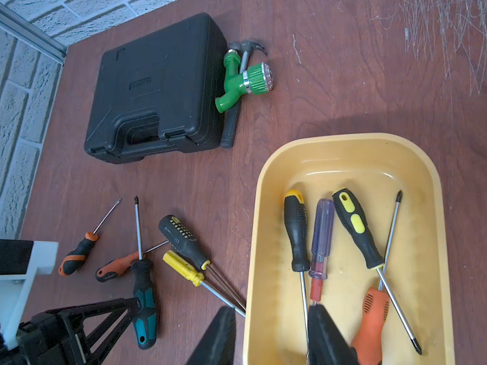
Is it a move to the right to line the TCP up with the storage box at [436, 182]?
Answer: yes
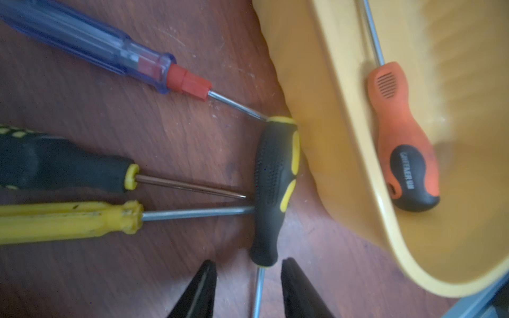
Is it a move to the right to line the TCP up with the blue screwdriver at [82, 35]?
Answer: no
